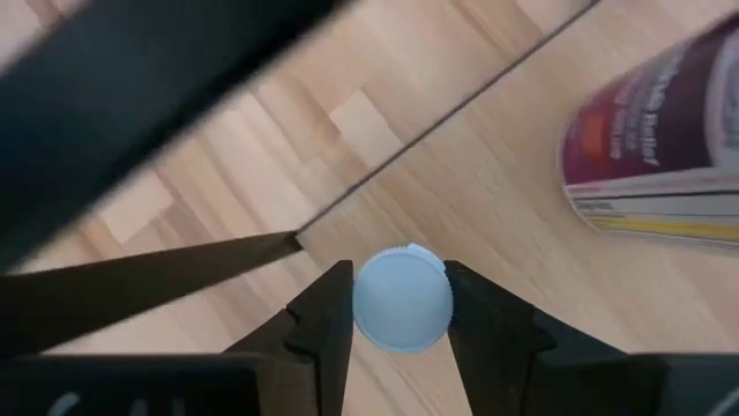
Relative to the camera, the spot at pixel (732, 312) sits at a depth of 0.148 m.
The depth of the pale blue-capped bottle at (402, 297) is 0.098 m.
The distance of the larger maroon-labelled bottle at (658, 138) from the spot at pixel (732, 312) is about 0.113 m.
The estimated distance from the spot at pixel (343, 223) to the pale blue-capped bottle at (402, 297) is 0.066 m.
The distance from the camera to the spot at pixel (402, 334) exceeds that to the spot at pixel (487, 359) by 0.022 m.
